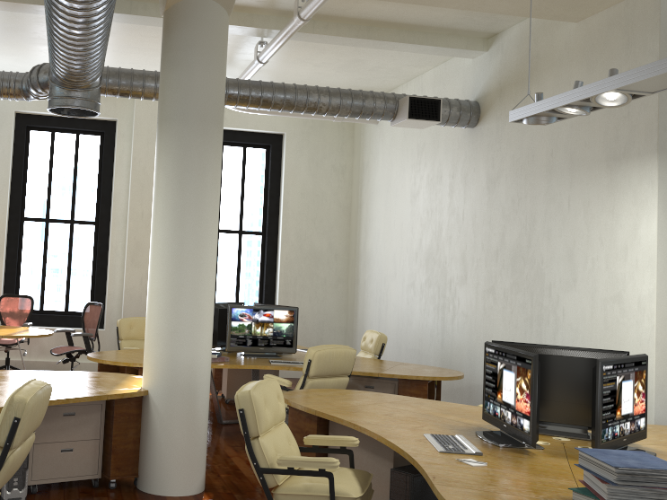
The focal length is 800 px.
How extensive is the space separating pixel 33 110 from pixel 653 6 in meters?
8.60

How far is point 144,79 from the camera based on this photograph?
8.19 metres

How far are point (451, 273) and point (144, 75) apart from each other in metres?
4.34

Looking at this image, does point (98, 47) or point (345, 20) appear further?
point (345, 20)

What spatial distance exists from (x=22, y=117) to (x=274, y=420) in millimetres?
8922

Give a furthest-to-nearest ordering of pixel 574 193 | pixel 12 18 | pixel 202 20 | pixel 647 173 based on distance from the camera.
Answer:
pixel 12 18 → pixel 574 193 → pixel 647 173 → pixel 202 20

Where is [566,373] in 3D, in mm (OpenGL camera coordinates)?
(1437, -775, -5370)

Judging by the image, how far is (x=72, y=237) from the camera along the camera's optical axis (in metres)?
12.1

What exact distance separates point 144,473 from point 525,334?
4249mm

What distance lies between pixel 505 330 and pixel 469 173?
1.94 meters

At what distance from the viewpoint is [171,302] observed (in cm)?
579

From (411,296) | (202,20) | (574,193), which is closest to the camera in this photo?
(202,20)

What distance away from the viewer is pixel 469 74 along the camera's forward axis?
31.9 feet

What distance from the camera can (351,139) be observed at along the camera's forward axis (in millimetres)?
13341

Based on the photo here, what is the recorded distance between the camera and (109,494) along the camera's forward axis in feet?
18.6

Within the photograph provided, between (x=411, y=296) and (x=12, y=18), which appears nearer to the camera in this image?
(x=12, y=18)

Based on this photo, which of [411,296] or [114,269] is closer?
[411,296]

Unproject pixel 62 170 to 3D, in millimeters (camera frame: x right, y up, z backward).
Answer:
(-6456, 1904, -18285)

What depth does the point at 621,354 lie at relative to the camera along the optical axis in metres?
5.33

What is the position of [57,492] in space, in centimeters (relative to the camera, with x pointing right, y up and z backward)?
(-198, -175, -557)

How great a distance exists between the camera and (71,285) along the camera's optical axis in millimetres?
18433

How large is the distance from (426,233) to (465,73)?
6.86ft

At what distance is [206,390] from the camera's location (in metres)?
5.95
